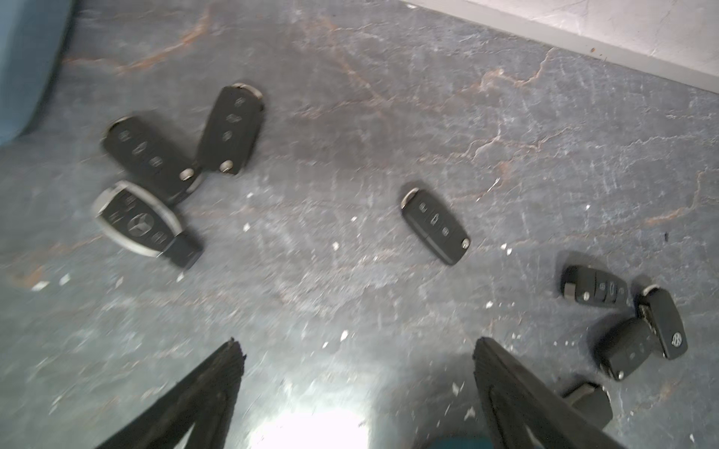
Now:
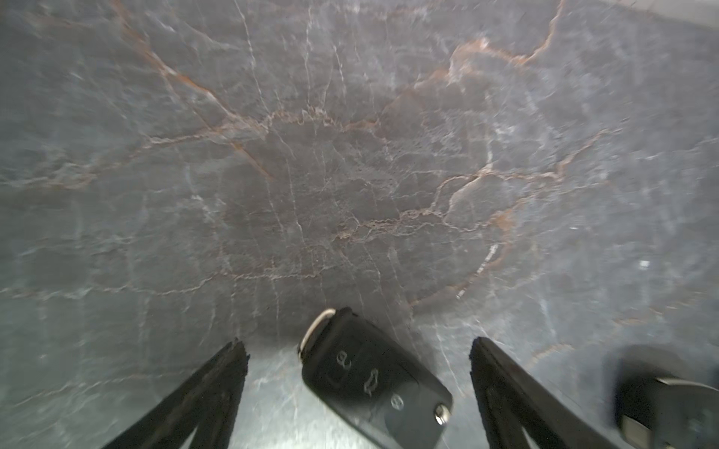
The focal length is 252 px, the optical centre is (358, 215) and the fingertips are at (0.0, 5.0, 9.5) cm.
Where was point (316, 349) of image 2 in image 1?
[409, 204]
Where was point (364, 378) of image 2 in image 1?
[431, 217]
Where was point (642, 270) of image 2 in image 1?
[586, 210]
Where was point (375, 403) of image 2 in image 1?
[434, 229]
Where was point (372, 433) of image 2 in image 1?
[431, 242]
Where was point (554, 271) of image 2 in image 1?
[530, 199]
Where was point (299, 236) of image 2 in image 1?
[401, 155]
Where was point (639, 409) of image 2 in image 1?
[571, 275]
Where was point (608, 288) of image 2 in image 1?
[563, 216]
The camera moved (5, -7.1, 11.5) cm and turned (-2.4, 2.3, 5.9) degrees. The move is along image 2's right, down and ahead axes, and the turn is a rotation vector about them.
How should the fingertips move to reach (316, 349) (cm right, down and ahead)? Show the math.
Same point in image 1: (409, 204)
Lens distortion: small
Corrected for the turn = (409, 204) rotated by (2.4, -2.3, -5.9) degrees = (397, 189)
Disparity in y = 189 − 349 = -160 px
Pixels from centre = 189 − 215 = -26 px
Depth = (focal length × move down − pixels from centre × move ahead) ÷ disparity = (252 × (-7.1) − (-26) × 11.5) ÷ (-160) = (-1789.2 − (-299)) ÷ (-160) = -1490.2 ÷ (-160) = 9.3 cm
Right of the camera ≈ -1.6 cm
Down from the camera ≈ 4.6 cm
Offset = (right, down, depth) − fingertips = (-1.6, 4.6, 9.3) − (0.0, 5.0, 9.5) = (-1.6, -0.4, -0.2) cm
Between the fingers? yes
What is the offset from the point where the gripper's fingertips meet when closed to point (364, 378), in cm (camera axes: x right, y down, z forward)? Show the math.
Same point in image 1: (431, 217)
Lens distortion: small
Corrected for the turn = (431, 217) rotated by (2.4, -2.3, -5.9) degrees = (420, 200)
Disparity in y = 200 − 378 = -178 px
Pixels from centre = 200 − 215 = -15 px
Depth = (focal length × move down − pixels from centre × move ahead) ÷ disparity = (252 × (-7.1) − (-15) × 11.5) ÷ (-178) = (-1789.2 − (-172.5)) ÷ (-178) = -1616.7 ÷ (-178) = 9.1 cm
Right of the camera ≈ 0.2 cm
Down from the camera ≈ 5.5 cm
Offset = (right, down, depth) − fingertips = (0.2, 5.5, 9.1) − (0.0, 5.0, 9.5) = (0.2, 0.5, -0.4) cm
Between the fingers? yes
